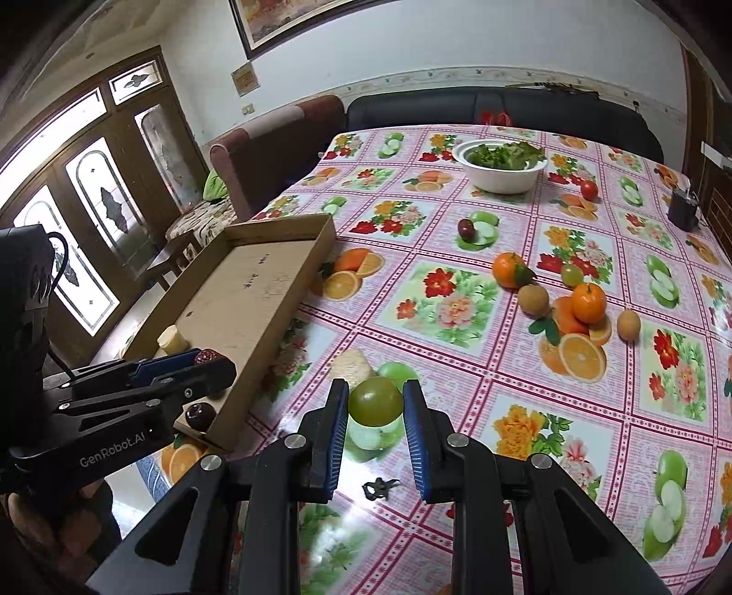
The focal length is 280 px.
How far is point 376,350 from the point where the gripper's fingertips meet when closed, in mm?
107

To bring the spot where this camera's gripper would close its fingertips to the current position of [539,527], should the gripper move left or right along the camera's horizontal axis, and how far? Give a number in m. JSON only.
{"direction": "right", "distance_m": 0.038}

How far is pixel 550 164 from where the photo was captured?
0.380 m

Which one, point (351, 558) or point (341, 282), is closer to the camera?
point (351, 558)

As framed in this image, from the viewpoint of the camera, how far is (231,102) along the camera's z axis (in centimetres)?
190.4

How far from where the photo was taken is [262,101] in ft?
5.938

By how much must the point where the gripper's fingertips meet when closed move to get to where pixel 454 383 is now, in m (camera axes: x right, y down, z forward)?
(0.059, 0.014, 0.070)

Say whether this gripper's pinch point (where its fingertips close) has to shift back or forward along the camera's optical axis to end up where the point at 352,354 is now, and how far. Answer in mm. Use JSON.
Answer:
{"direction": "forward", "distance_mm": 70}

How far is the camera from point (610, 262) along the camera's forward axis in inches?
9.17

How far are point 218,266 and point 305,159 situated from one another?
1419mm

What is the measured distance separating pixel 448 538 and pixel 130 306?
134.71 inches

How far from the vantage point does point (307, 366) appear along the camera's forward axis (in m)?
0.240

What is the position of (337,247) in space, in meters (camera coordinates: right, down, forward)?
(-0.047, -0.087, 0.357)

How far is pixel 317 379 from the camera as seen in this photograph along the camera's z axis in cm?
22.8

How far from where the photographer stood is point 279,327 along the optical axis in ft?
0.831

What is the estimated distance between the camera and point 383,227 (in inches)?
14.36

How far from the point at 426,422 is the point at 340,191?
473 mm

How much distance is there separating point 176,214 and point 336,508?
3479mm

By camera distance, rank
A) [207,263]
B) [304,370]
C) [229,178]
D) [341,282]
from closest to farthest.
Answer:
[304,370], [341,282], [207,263], [229,178]

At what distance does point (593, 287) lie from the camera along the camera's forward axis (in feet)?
0.609

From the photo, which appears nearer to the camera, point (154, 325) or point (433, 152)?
point (154, 325)

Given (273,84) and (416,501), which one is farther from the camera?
(273,84)

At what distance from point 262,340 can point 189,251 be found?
6.481 feet

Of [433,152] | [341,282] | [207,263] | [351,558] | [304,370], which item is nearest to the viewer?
[351,558]

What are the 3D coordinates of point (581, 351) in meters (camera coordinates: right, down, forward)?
(0.171, 0.029, 0.185)

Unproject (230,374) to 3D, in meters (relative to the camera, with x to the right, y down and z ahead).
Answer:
(-0.089, 0.037, 0.156)

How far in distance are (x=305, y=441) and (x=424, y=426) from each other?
1.52 inches
